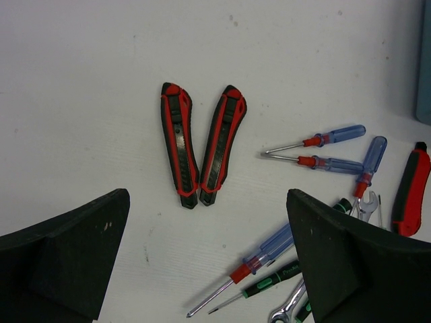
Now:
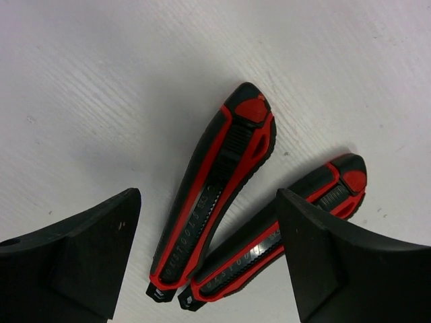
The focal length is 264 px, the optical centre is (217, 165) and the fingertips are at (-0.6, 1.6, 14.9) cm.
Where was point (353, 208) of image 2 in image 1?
[243, 105]
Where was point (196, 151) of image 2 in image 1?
[161, 118]
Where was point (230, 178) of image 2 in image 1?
[181, 117]
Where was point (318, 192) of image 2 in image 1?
[223, 106]
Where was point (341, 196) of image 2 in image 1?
[233, 102]
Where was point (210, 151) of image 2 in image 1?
[166, 113]
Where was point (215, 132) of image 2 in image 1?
[163, 105]
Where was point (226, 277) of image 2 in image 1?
[215, 171]
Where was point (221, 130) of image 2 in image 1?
[165, 103]
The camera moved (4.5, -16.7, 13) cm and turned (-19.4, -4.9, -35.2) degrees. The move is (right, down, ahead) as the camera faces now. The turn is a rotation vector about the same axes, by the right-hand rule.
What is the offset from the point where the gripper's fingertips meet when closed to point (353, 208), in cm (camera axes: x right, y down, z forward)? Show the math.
In image 1: (243, 105)
Lens distortion: small
Without the rotation = (243, 105) rotated by (19.4, 4.9, 35.2) degrees = (334, 42)
Parallax in y = 42 − 208 = -166 px
Pixels from centre = 42 − 165 = -123 px
Depth = (focal length × move down − pixels from centre × move ahead) / parallax = (264 × (-16.7) − (-123) × 13) / (-166) = (-4408.8 − (-1599)) / (-166) = -2809.8 / (-166) = 16.9 cm
Right of the camera = (x − centre x) × depth / focal length = (353 − 217) × 16.9 / 264 = 8.7 cm
Down from the camera = (y − centre y) × depth / focal length = (208 − 165) × 16.9 / 264 = 2.8 cm
From the fingertips = (right, down, depth) − fingertips = (8.7, 2.8, 16.9) − (-0.6, 1.6, 14.9) = (9.3, 1.2, 2.0) cm
Would the fingertips close on that exact spot? no
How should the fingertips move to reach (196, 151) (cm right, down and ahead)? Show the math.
In image 1: (161, 118)
Lens distortion: small
Without the rotation = (161, 118) rotated by (19.4, 4.9, 35.2) degrees = (248, 1)
Parallax in y = 1 − 151 = -150 px
Pixels from centre = 1 − 165 = -164 px
Depth = (focal length × move down − pixels from centre × move ahead) / parallax = (264 × (-16.7) − (-164) × 13) / (-150) = (-4408.8 − (-2132)) / (-150) = -2276.8 / (-150) = 15.2 cm
Right of the camera = (x − centre x) × depth / focal length = (196 − 217) × 15.2 / 264 = -1.2 cm
Down from the camera = (y − centre y) × depth / focal length = (151 − 165) × 15.2 / 264 = -0.8 cm
From the fingertips = (right, down, depth) − fingertips = (-1.2, -0.8, 15.2) − (-0.6, 1.6, 14.9) = (-0.6, -2.4, 0.3) cm
Would the fingertips close on that exact spot? no
